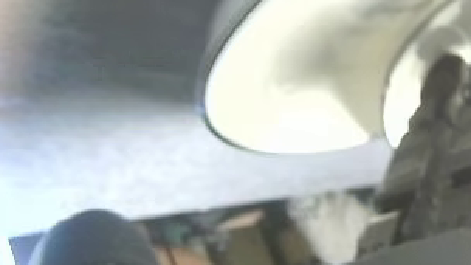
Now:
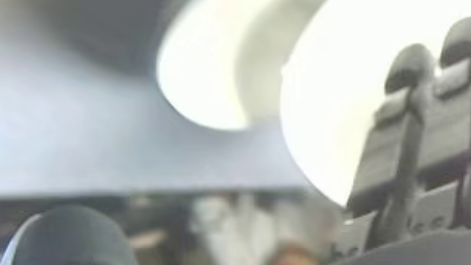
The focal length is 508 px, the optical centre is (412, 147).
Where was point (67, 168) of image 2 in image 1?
[150, 195]
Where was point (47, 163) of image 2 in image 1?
[128, 193]
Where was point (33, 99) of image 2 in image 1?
[96, 140]
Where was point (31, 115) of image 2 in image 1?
[98, 154]
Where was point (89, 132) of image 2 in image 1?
[165, 162]
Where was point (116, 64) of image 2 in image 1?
[182, 96]
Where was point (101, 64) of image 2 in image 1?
[164, 98]
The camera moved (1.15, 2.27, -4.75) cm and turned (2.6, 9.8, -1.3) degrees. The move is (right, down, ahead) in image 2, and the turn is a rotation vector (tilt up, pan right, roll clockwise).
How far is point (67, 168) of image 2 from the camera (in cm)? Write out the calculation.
Same point in image 1: (150, 195)
Lens distortion: small
Corrected for the turn = (150, 195) rotated by (-2.6, -9.8, 1.3) degrees = (25, 218)
Parallax in y = 218 - 168 = 50 px
Pixels from centre = 218 - 147 = 71 px
Depth = (focal length · move down - pixels from centre · move ahead) / parallax = (508 · 2.27 - 71 · (-4.75)) / 50 = (1153.16 - (-337.25)) / 50 = 1490.41 / 50 = 29.8 cm
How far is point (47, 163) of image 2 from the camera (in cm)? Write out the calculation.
Same point in image 1: (128, 193)
Lens distortion: small
Corrected for the turn = (128, 193) rotated by (-2.6, -9.8, 1.3) degrees = (-3, 215)
Parallax in y = 215 - 163 = 52 px
Pixels from centre = 215 - 147 = 68 px
Depth = (focal length · move down - pixels from centre · move ahead) / parallax = (508 · 2.27 - 68 · (-4.75)) / 52 = (1153.16 - (-323)) / 52 = 1476.16 / 52 = 28.4 cm
